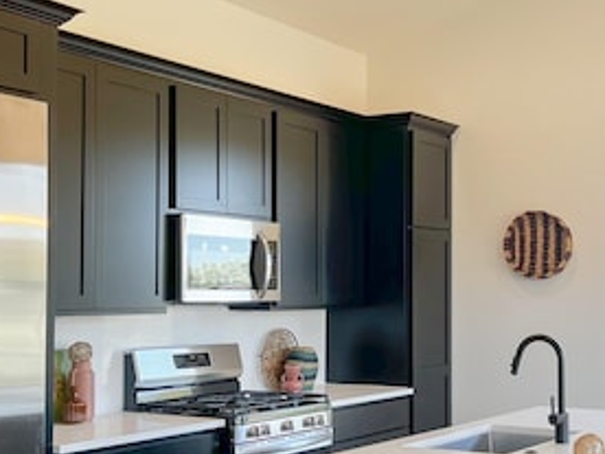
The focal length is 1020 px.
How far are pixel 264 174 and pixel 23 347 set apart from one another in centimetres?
201

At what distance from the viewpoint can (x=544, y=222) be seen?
5801mm

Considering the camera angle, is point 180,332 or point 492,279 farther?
point 492,279

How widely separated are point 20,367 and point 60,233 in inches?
30.7

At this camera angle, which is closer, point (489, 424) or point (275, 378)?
point (489, 424)

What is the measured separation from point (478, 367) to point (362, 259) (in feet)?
3.19

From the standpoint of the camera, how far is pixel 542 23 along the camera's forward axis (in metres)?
5.91

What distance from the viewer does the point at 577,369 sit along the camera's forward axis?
18.5 feet

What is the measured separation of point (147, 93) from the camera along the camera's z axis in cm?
454

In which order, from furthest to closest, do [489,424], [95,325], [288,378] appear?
[288,378], [95,325], [489,424]

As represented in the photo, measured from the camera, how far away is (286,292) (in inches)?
210

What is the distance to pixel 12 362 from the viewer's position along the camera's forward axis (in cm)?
342

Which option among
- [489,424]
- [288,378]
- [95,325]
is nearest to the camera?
[489,424]

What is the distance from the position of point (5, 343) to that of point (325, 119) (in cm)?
275

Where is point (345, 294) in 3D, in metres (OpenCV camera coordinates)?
(0.24, 0.39, 5.75)

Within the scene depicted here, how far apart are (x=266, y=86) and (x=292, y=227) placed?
0.87 m

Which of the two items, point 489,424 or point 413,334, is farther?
point 413,334

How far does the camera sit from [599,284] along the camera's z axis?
562 cm

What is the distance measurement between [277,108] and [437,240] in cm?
136

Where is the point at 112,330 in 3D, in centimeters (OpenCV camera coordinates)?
(-85, 47, 470)

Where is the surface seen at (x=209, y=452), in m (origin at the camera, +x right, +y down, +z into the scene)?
(-0.39, 0.95, 4.29)

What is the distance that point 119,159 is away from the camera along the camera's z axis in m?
4.39

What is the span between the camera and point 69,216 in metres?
4.13
